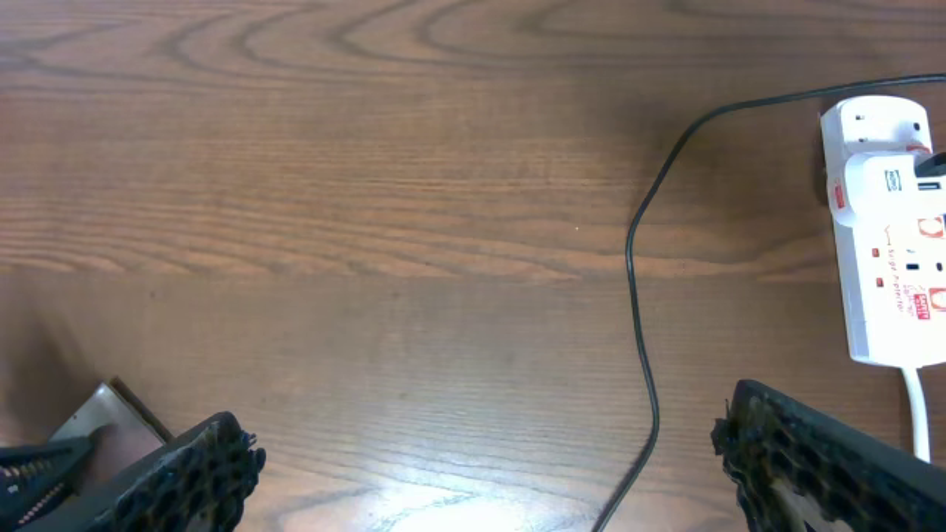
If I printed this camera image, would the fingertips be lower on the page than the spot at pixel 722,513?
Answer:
No.
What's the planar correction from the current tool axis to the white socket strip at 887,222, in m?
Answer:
Move the gripper 0.294 m right and 0.041 m down.
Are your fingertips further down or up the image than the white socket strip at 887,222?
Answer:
In the image, the fingertips appear further down.
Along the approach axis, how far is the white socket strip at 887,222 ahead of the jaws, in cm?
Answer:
Close to 24.7 cm.
